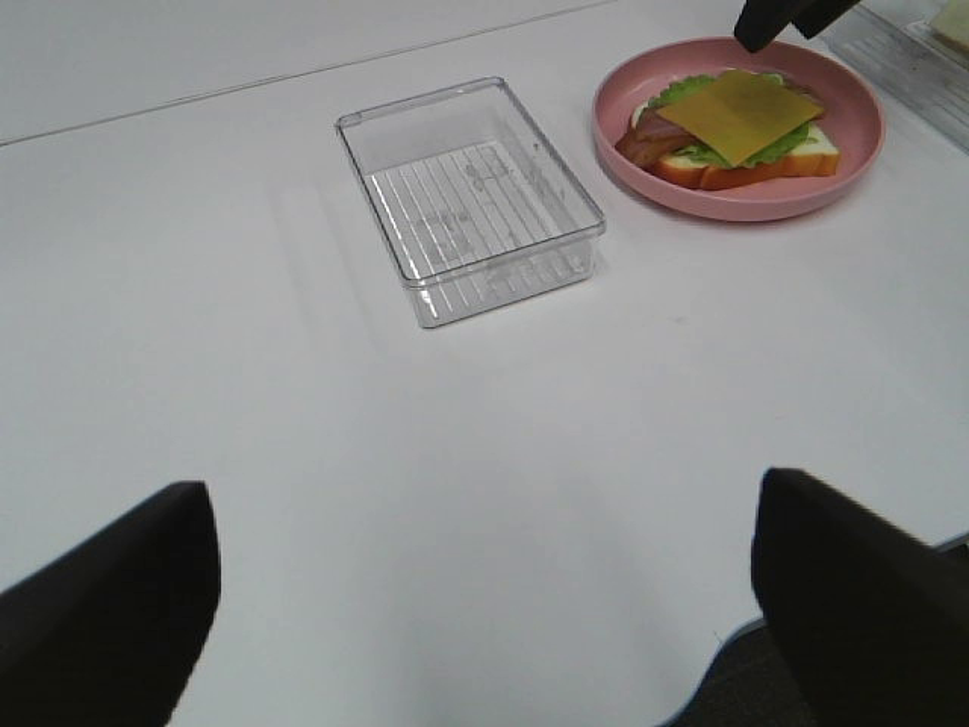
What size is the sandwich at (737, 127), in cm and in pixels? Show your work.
Physical size ≈ 14.6 cm
Edge pixels: (616, 144), (820, 117)
Size in pixels = sqrt((820 - 616)^2 + (144 - 117)^2) = 206 px
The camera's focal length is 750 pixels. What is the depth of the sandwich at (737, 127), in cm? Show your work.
Distance from the camera = focal length * physical size / size in pixels = 750 * 14.6 / 206 = 53.2 cm
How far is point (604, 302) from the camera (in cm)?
48.3
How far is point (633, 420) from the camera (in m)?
0.422
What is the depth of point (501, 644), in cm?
34.5
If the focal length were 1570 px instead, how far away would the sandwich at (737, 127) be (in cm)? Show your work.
Distance from the camera = focal length * physical size / size in pixels = 1570 * 14.6 / 206 = 111.3 cm
